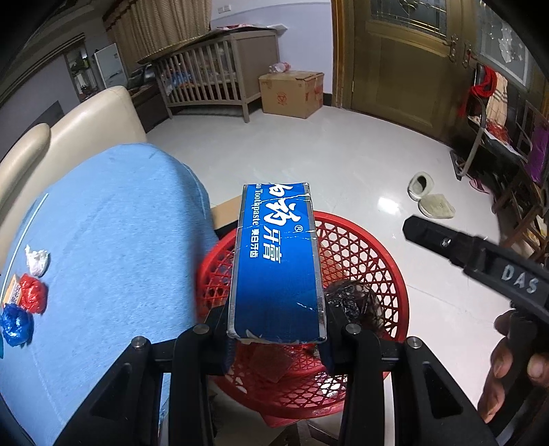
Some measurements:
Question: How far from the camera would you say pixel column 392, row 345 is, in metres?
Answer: I'd estimate 0.066 metres.

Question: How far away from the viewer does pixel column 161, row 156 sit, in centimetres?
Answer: 31.3 centimetres from the camera.

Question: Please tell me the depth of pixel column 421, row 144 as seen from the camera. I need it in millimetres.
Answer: 1354 millimetres, roughly.

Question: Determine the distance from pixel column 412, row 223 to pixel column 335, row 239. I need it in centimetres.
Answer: Roughly 17.4 centimetres.

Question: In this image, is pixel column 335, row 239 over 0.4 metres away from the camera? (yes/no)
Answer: No

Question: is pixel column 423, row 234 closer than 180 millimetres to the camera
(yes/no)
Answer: Yes

